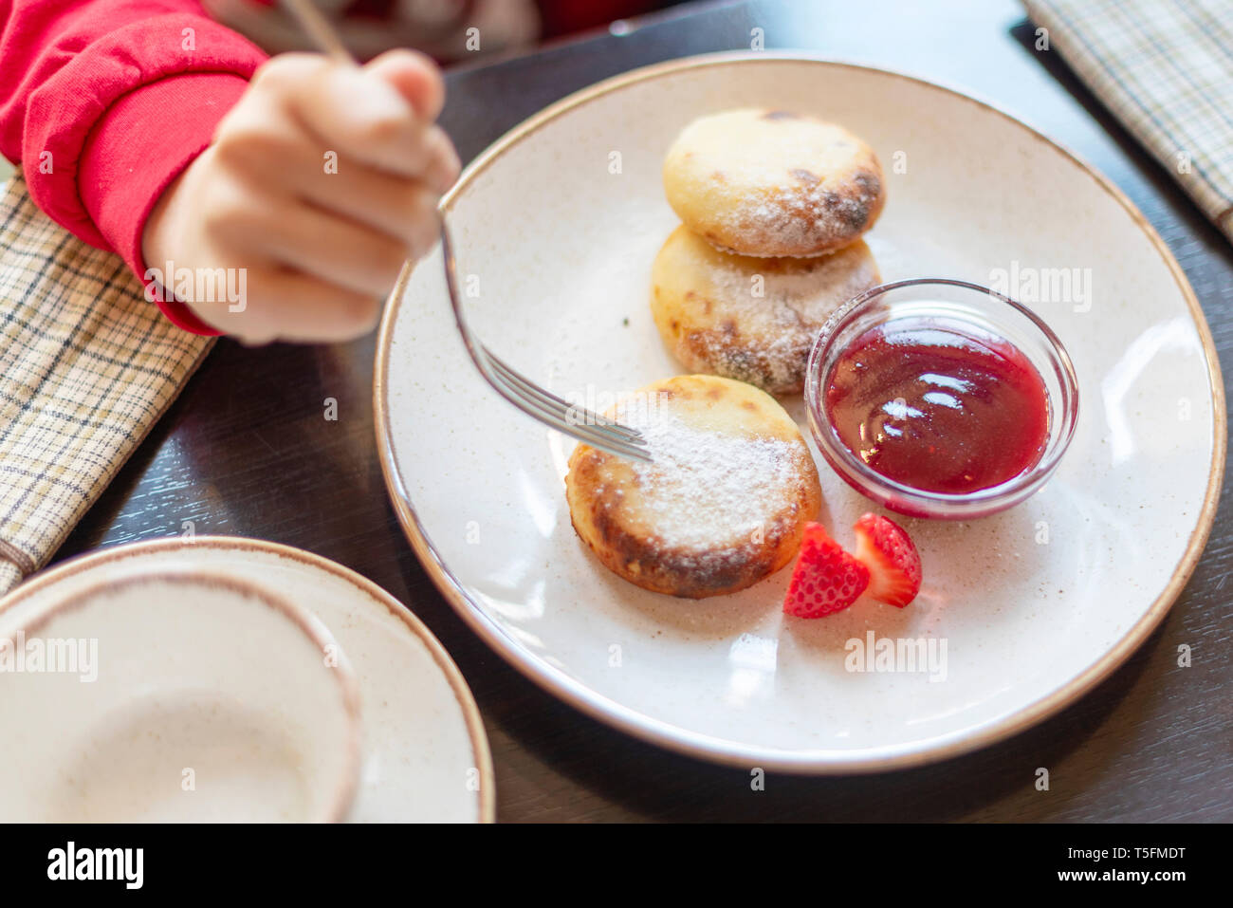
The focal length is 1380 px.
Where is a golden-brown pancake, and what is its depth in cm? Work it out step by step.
Pixel: (698, 489)
Edge pixels: (575, 528), (809, 454)
Size in the image = sqrt((809 - 575)**2 + (528 - 454)**2) = 245 px
True size ~ 7.0 cm
Depth = focal length * true size / size in the image = 1380 * 7.0 / 245 = 39.4 cm
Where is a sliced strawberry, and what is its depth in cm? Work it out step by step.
Pixel: (888, 560)
Edge pixels: (868, 514), (907, 603)
Size in the image = sqrt((907 - 868)**2 + (603 - 514)**2) = 97 px
True size ~ 2.7 cm
Depth = focal length * true size / size in the image = 1380 * 2.7 / 97 = 38.4 cm
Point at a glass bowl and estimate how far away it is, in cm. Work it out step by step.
Pixel: (981, 320)
Edge pixels: (810, 360), (1076, 416)
Size in the image = sqrt((1076 - 810)**2 + (416 - 360)**2) = 272 px
True size ~ 8.2 cm
Depth = focal length * true size / size in the image = 1380 * 8.2 / 272 = 41.6 cm
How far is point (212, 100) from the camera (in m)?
0.401
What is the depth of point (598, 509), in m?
0.389
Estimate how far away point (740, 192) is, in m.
0.419
